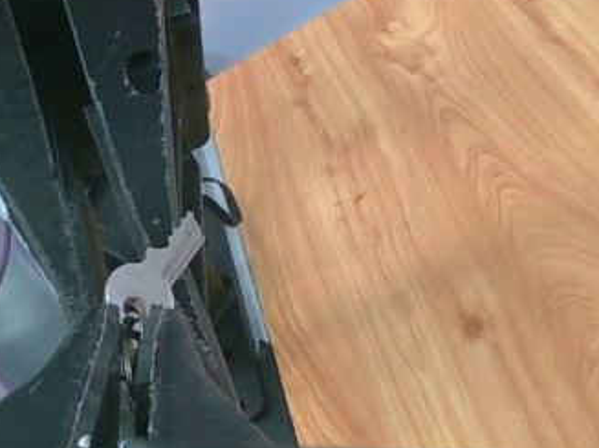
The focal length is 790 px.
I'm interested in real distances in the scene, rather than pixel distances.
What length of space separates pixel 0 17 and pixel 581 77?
1.513 ft

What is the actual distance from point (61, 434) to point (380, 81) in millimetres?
555

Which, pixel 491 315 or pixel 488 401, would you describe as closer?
pixel 488 401

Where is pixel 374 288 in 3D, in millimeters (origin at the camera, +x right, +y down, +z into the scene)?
(44, 40, 502)

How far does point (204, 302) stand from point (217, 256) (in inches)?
15.52

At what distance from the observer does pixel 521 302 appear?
1.505 ft

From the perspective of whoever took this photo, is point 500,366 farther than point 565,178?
No

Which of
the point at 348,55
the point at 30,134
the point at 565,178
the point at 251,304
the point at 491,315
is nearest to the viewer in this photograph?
the point at 30,134

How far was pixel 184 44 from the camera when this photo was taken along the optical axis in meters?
0.18

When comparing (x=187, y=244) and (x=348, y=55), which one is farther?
(x=348, y=55)

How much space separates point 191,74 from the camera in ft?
0.62

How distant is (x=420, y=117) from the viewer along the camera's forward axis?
22.65 inches

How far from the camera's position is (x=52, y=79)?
0.508 feet

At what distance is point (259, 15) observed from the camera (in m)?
0.74

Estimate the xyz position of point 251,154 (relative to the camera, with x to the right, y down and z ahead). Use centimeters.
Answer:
(-4.0, -5.5, 62.8)

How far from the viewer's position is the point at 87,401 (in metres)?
0.09

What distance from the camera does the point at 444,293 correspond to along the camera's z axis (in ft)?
1.58

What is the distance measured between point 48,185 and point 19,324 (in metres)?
0.50

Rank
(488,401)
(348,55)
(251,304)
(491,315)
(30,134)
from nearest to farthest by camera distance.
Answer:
(30,134) < (488,401) < (491,315) < (251,304) < (348,55)

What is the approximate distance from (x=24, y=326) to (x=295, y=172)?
0.823ft

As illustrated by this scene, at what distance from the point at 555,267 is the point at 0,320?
0.43 metres

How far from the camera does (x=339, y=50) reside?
2.158 feet

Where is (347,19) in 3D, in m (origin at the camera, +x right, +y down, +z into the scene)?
(0.037, -0.172, 0.680)
